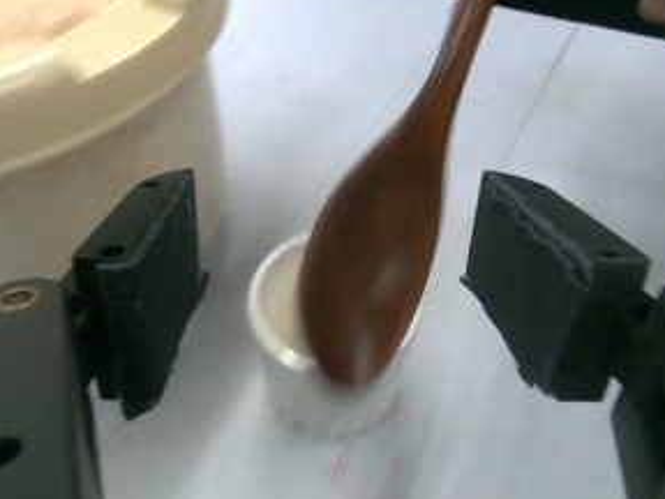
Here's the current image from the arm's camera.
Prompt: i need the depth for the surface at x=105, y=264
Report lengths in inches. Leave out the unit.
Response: 3.0

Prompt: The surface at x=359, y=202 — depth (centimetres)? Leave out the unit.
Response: 14.6

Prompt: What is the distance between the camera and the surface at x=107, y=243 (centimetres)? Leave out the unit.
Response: 8.0

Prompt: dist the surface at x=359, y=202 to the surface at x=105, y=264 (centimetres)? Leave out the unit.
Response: 8.4

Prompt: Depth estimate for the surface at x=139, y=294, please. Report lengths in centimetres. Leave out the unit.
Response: 7.7

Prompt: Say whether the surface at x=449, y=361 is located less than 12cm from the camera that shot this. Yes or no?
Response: no

